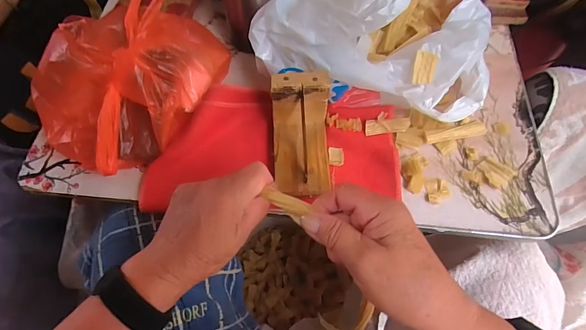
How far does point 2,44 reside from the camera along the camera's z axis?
2.136 ft

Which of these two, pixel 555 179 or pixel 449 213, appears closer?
pixel 449 213

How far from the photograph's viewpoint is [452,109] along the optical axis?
38.7 centimetres

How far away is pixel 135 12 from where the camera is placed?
1.310ft

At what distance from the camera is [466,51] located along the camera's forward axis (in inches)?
13.35

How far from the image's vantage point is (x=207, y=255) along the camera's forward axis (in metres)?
0.28

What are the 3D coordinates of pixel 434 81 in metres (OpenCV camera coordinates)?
(0.145, -0.085, 0.349)

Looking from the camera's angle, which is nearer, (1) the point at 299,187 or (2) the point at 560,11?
(1) the point at 299,187

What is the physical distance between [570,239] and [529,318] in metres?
0.71

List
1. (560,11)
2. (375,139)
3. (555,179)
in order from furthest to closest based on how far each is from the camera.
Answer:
(560,11) > (555,179) > (375,139)

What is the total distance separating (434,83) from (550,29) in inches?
20.36

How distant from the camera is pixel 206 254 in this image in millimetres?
278

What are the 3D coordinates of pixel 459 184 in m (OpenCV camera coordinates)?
(0.188, 0.022, 0.383)

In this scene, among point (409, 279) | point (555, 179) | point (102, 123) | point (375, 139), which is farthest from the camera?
point (555, 179)

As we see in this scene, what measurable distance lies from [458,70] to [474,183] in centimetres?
12.7

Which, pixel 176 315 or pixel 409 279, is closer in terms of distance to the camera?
pixel 409 279

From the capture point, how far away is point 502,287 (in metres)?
0.36

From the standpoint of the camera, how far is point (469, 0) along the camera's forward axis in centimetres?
39.6

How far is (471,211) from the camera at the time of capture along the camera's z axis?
36.7 centimetres

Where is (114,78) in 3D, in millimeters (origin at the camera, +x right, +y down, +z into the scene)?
(-190, -92, 361)

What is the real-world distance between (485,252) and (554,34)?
21.65 inches

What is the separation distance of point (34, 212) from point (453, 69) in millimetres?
613

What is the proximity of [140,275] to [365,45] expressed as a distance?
312mm
